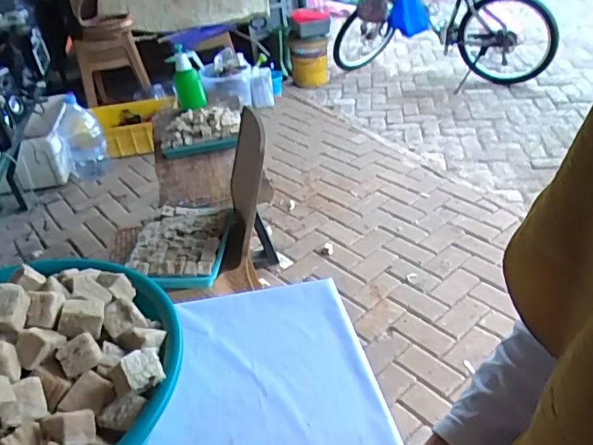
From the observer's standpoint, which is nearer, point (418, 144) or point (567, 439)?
point (567, 439)

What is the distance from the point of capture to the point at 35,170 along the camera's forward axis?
100.54 inches

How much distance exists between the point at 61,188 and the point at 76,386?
2.45 meters

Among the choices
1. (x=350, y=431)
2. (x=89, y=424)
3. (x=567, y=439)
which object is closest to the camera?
(x=567, y=439)

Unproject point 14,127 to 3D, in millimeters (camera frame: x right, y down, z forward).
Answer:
(-1309, -440, 2363)

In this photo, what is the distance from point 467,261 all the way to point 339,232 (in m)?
0.54

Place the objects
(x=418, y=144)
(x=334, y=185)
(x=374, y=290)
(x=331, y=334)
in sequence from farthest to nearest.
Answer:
(x=418, y=144) > (x=334, y=185) > (x=374, y=290) > (x=331, y=334)

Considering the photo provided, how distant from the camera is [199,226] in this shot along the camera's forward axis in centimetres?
149.2

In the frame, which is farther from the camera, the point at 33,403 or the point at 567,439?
the point at 33,403

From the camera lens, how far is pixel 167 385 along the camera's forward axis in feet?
1.60

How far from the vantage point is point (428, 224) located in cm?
215.9

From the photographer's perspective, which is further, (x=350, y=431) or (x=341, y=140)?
(x=341, y=140)

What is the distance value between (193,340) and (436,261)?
4.739ft

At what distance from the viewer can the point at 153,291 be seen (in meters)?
0.60

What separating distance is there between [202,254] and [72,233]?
1.26 m

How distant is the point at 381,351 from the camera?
164.8 centimetres

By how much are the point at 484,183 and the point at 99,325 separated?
7.316 ft

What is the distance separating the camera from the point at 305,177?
2.59 meters

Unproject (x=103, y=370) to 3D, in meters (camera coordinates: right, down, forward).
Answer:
(-0.191, 0.147, 0.504)

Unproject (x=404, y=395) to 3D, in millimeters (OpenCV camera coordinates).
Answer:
(320, 512, 1503)

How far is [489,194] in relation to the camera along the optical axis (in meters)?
2.33

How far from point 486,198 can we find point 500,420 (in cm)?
206.2

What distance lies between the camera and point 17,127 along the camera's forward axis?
7.754ft
